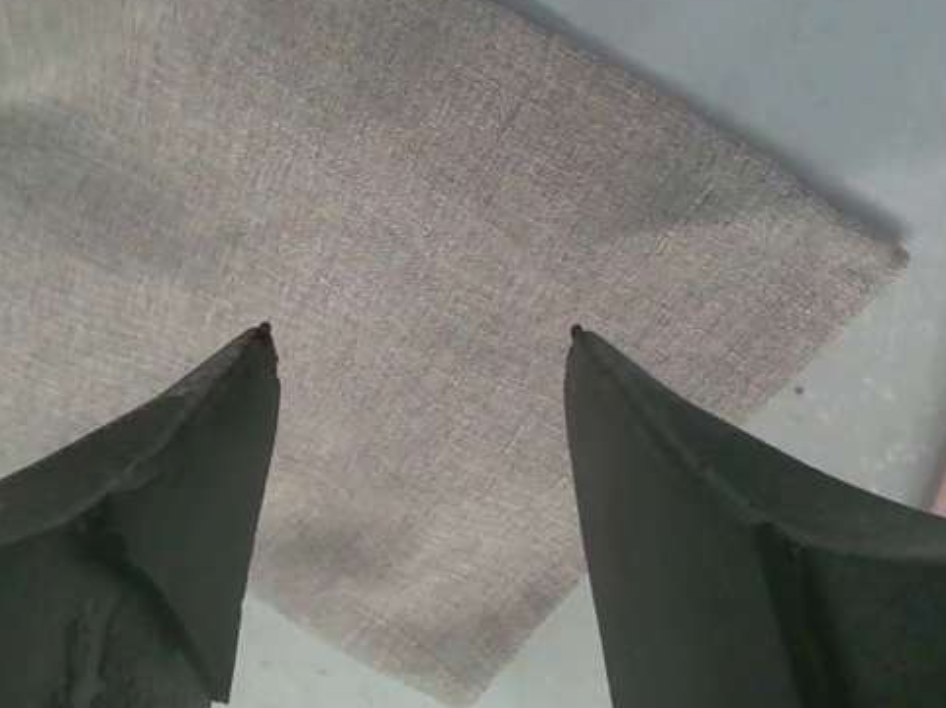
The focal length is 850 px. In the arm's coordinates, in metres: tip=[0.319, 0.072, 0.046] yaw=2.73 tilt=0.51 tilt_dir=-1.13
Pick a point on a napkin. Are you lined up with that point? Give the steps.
Napkin: pixel (177, 136)
Where the gripper would land: (484, 250)
Offset right in the picture ≈ -0.071 m
Offset up in the picture ≈ 0.015 m
Picture right, in the arm's axes = (cos(yaw), sin(yaw)) = (cos(2.73), sin(2.73)) = (-0.916, 0.400)
Picture up, in the arm's axes = (-sin(yaw), cos(yaw)) = (-0.400, -0.916)
Move = offset right * picture right + offset up * picture up = -0.071 * (-0.916, 0.400) + 0.015 * (-0.400, -0.916) = (0.059, -0.042) m
Goal = tip + move = (0.319, 0.072) + (0.059, -0.042) = (0.378, 0.030) m
Length of the move = sqrt(0.059^2 + (-0.042)^2) = 0.072 m
Lined up (within 0.02 m)? 0.072 >= 0.02, so no
